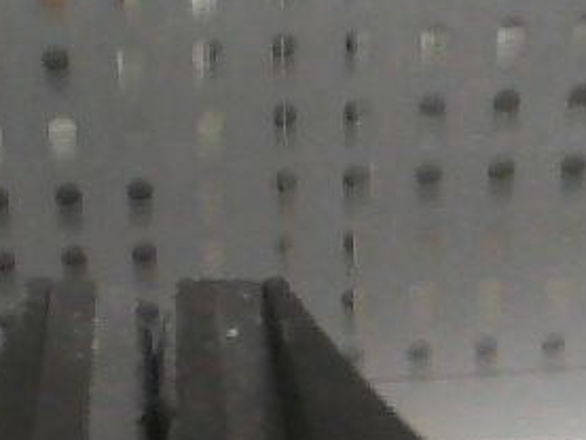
### For this image, determine the depth of the spot at pixel (20,276).
[A] 21.9 centimeters [B] 82.8 centimeters [C] 11.2 centimeters [D] 42.5 centimeters
[A] 21.9 centimeters

### Which of the spot at pixel (305,60) and the spot at pixel (176,417) is the camera farther from?
[A] the spot at pixel (176,417) [B] the spot at pixel (305,60)
[B] the spot at pixel (305,60)

### Of the spot at pixel (447,386) and the spot at pixel (191,347), which has the smaller depth?
[A] the spot at pixel (191,347) [B] the spot at pixel (447,386)
[A] the spot at pixel (191,347)

### Distance from the spot at pixel (11,430) to the spot at pixel (305,60)?
[A] 3.4 centimeters [B] 6.9 centimeters [C] 14.0 centimeters
[C] 14.0 centimeters

